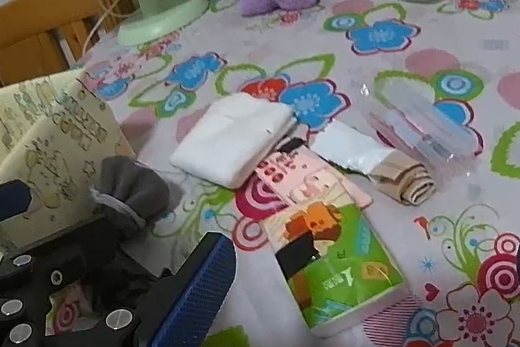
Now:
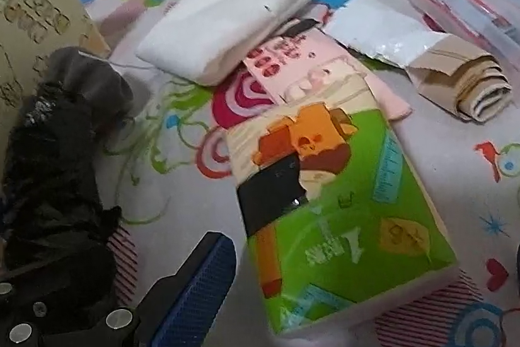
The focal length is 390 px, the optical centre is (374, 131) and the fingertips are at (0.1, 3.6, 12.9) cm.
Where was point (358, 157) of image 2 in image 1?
[345, 231]
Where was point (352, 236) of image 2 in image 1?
[347, 272]
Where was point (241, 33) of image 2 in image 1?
[253, 151]
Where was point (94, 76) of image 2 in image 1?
[143, 180]
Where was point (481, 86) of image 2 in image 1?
[415, 183]
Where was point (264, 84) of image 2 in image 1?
[273, 187]
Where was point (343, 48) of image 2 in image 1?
[324, 161]
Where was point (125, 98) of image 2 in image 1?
[167, 197]
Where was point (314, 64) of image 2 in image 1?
[306, 173]
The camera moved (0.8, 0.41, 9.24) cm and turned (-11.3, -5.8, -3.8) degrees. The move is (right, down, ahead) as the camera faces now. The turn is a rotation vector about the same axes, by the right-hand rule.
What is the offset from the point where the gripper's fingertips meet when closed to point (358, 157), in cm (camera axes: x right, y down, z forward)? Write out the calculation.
Match in image 1: (345, 231)
Lens distortion: small
With the camera's turn undone = (345, 231) rotated by (11.3, 5.8, 3.8) degrees = (381, 151)
Disparity in x = 381 - 358 = 23 px
Pixels from centre = 381 - 374 = 7 px
Depth = (focal length * move right - pixels from centre * move ahead) / disparity = (390 * 0.8 - 7 * 9.24) / 23 = (312 - 64.68) / 23 = 247.32 / 23 = 10.8 cm
Right of the camera = (x - centre x) * depth / focal length = (358 - 374) * 10.8 / 390 = -0.4 cm
Down from the camera = (y - centre y) * depth / focal length = (157 - 131) * 10.8 / 390 = 0.7 cm
Offset = (right, down, depth) - fingertips = (-0.4, 0.7, 10.8) - (0.1, 3.6, 12.9) = (-0.5, -2.9, -2.1) cm
Between the fingers? no
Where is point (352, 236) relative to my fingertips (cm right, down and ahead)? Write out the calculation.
Match in image 1: (347, 272)
Lens distortion: too large to triangulate
Depth by eye ≈ 9.8 cm
Right of the camera = (x - centre x) * depth / focal length = (352 - 374) * 9.8 / 390 = -0.6 cm
Down from the camera = (y - centre y) * depth / focal length = (236 - 131) * 9.8 / 390 = 2.6 cm
Offset = (right, down, depth) - fingertips = (-0.6, 2.6, 9.8) - (0.1, 3.6, 12.9) = (-0.7, -1.0, -3.1) cm
Between the fingers? maybe
